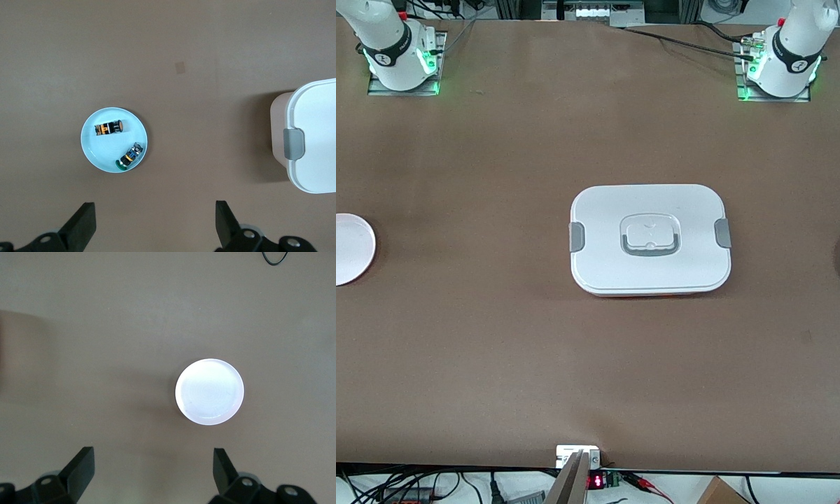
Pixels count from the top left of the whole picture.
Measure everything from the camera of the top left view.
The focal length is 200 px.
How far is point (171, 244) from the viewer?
62.4 cm

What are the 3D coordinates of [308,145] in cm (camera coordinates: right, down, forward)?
(28.0, 3.4, 40.6)

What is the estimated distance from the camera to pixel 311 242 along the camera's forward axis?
610 mm

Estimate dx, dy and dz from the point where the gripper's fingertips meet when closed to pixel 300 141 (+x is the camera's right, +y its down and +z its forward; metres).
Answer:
(0.273, -0.035, 0.240)

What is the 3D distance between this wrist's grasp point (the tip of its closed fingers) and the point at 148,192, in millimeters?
457

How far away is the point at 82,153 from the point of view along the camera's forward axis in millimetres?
587

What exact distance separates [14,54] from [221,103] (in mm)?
581

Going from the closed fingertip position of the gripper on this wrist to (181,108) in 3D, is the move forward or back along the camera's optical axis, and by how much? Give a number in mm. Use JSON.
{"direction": "forward", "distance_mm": 393}

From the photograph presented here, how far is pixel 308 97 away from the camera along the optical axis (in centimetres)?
39.2

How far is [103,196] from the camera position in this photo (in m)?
0.606

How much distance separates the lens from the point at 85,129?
22.14 inches

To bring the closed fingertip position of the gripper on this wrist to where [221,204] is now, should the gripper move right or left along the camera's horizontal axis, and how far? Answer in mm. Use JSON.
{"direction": "right", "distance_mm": 46}

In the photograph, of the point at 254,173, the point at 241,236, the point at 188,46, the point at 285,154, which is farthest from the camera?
the point at 254,173

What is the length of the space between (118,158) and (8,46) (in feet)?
1.389

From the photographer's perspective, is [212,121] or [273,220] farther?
[273,220]

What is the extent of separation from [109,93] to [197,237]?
0.501m

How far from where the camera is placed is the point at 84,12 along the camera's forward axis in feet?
1.726

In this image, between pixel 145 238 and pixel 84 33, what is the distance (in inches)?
24.29

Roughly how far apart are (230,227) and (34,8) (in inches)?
26.70

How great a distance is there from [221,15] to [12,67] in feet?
1.892

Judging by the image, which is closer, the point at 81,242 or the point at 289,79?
the point at 81,242

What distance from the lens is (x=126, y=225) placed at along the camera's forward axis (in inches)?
24.37

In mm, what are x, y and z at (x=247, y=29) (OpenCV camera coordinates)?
(202, -254, 519)

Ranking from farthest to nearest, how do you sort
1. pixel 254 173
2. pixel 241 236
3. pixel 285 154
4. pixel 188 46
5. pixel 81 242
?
pixel 254 173 > pixel 188 46 > pixel 285 154 > pixel 81 242 > pixel 241 236

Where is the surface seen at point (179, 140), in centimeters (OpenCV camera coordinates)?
(2.8, 3.4, 57.1)

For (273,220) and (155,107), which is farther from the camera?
(273,220)

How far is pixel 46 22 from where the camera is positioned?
0.533 meters
